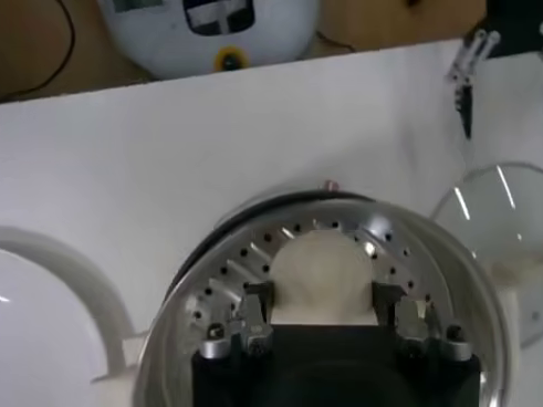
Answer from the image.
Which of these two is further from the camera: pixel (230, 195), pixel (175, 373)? Between pixel (230, 195) and pixel (175, 373), the greater distance from the camera belongs to pixel (230, 195).
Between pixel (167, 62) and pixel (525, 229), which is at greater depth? Ranking pixel (167, 62) and pixel (525, 229) by depth, the farther comes out as pixel (167, 62).
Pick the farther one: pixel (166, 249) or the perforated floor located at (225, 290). When pixel (166, 249) and the perforated floor located at (225, 290) are compared by camera distance, the farther is pixel (166, 249).
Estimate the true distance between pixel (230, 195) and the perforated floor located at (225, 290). The real-world distance between pixel (230, 195) and the perforated floor located at (225, 290) is approximately 16.8 cm.
